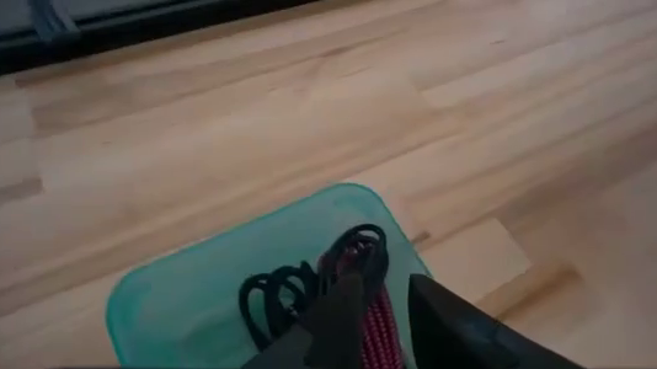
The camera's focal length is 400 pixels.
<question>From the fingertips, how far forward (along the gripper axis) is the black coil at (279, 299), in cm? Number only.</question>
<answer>9</answer>
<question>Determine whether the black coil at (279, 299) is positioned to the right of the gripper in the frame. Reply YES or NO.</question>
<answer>NO.</answer>
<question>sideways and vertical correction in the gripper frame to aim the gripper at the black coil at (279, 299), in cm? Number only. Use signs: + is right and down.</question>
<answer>[-5, 5]</answer>
